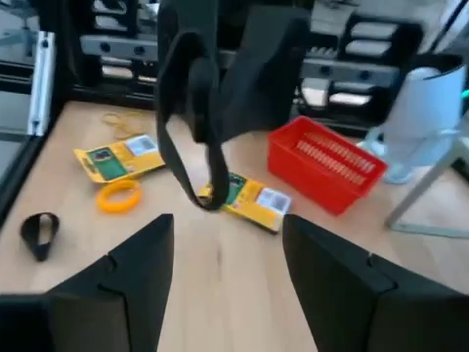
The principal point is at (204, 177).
Suppose the camera sits at the origin with axes x right, y down, z forward. Where, in meters, is the yellow packet?

(0.060, 0.033, 0.418)

Compute the position of the black clip relative to the camera in meters. Axis convention: x right, y down, z forward.

(-0.170, 0.061, 0.329)

